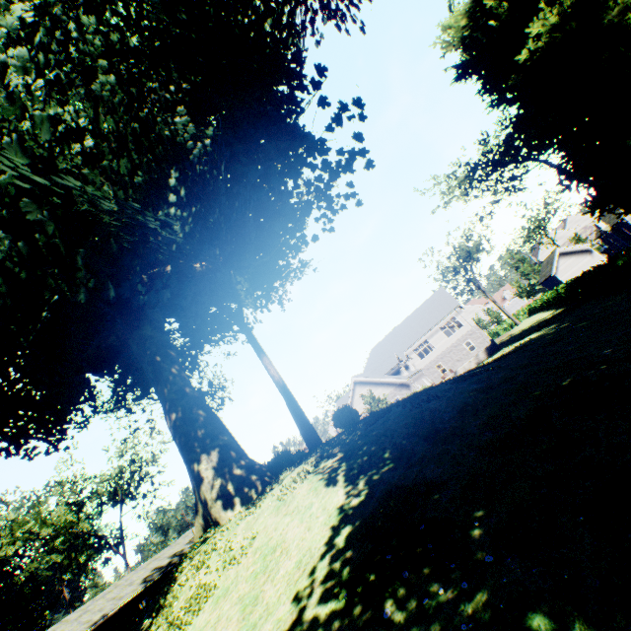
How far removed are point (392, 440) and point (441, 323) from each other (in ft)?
130

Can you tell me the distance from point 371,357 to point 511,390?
4555 cm

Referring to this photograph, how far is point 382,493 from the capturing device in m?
7.14

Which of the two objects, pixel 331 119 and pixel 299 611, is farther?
pixel 331 119

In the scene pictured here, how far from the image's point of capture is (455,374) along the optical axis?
116 ft

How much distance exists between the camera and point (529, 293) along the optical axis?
208 ft

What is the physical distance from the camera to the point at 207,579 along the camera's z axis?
8875 millimetres

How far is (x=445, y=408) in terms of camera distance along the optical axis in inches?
381

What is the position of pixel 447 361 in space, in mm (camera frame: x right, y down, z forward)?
(18747, 6530, 44938)

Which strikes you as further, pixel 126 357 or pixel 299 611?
pixel 126 357

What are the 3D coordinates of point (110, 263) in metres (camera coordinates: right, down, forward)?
(-11.30, -2.86, 17.42)

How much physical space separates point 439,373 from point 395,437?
129ft

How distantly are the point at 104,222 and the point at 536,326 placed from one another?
38.9 m

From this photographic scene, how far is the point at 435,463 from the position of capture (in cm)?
693

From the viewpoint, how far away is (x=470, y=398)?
31.2 feet

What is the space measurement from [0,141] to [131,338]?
881 cm

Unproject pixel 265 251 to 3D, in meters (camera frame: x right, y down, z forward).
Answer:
(-2.78, -3.55, 17.59)

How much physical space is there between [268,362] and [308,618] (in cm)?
1452

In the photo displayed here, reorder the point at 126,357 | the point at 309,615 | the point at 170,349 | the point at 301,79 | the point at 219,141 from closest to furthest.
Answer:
the point at 309,615
the point at 219,141
the point at 301,79
the point at 170,349
the point at 126,357

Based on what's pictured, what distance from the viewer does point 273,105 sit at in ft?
40.1

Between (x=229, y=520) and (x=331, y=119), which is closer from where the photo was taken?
(x=229, y=520)

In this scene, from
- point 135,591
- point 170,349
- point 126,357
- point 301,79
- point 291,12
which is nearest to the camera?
point 291,12

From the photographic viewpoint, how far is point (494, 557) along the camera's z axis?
3.51m
